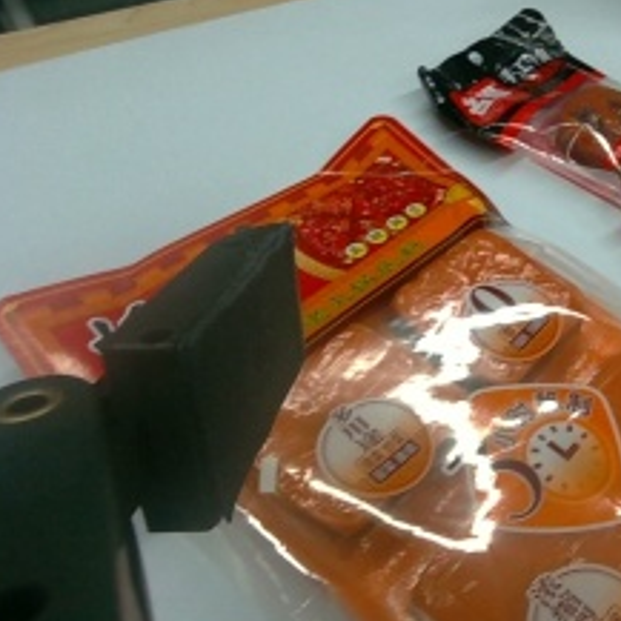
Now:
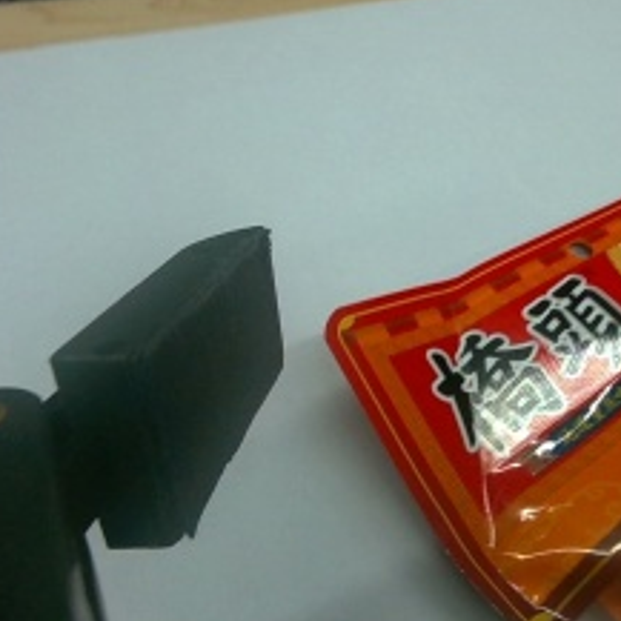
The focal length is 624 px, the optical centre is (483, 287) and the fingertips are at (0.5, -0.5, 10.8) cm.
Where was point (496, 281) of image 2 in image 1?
[164, 263]
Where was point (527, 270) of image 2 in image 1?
[193, 251]
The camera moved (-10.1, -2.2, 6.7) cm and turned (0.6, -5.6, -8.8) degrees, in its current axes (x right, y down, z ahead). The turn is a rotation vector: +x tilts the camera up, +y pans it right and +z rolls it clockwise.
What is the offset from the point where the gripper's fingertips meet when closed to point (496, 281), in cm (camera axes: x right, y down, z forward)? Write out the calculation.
Match in image 1: (164, 263)
Lens distortion: small
Corrected for the turn = (164, 263) rotated by (-0.6, 5.6, 8.8) degrees = (244, 229)
Shift in x = 244 - 496 = -252 px
Pixels from centre = 244 - 483 = -239 px
Depth = (focal length * move right - pixels from centre * move ahead) / shift = (624 * (-10.1) - (-239) * 6.7) / (-252) = (-6302.4 - (-1601.3)) / (-252) = -4701.1 / (-252) = 18.7 cm
Right of the camera = (x - centre x) * depth / focal length = (496 - 483) * 18.7 / 624 = 0.4 cm
Down from the camera = (y - centre y) * depth / focal length = (281 - 287) * 18.7 / 624 = -0.2 cm
From the fingertips = (right, down, depth) - fingertips = (0.4, -0.2, 18.7) - (0.5, -0.5, 10.8) = (-0.1, 0.3, 7.9) cm
Between the fingers? no
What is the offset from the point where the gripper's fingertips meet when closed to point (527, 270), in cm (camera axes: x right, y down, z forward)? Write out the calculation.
Match in image 1: (193, 251)
Lens distortion: small
Corrected for the turn = (193, 251) rotated by (-0.6, 5.6, 8.8) degrees = (272, 221)
Shift in x = 272 - 527 = -255 px
Pixels from centre = 272 - 483 = -211 px
Depth = (focal length * move right - pixels from centre * move ahead) / shift = (624 * (-10.1) - (-211) * 6.7) / (-255) = (-6302.4 - (-1413.7)) / (-255) = -4888.7 / (-255) = 19.2 cm
Right of the camera = (x - centre x) * depth / focal length = (527 - 483) * 19.2 / 624 = 1.4 cm
Down from the camera = (y - centre y) * depth / focal length = (270 - 287) * 19.2 / 624 = -0.5 cm
From the fingertips = (right, down, depth) - fingertips = (1.4, -0.5, 19.2) - (0.5, -0.5, 10.8) = (0.9, 0.0, 8.4) cm
Between the fingers? no
